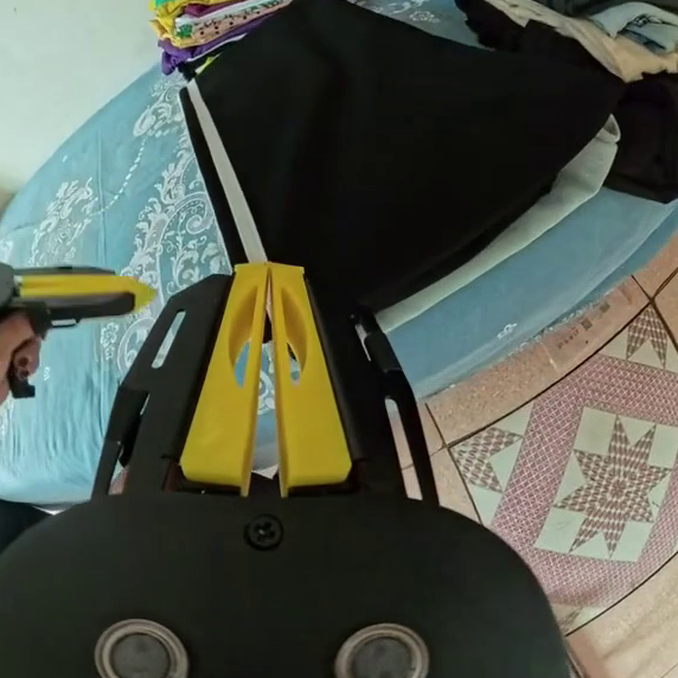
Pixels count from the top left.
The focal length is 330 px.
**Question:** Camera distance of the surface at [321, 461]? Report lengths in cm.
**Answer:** 6.8 cm or so.

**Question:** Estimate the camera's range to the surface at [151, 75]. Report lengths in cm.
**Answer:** Depth: 54.1 cm.

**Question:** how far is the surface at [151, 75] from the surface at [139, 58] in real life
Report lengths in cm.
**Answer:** They're about 7.5 cm apart.

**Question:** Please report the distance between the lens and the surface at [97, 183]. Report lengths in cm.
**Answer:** The camera is 47.4 cm from the surface at [97, 183].

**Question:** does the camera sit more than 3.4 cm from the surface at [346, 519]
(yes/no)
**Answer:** yes

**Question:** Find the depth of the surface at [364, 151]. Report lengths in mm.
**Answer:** I'd estimate 209 mm.

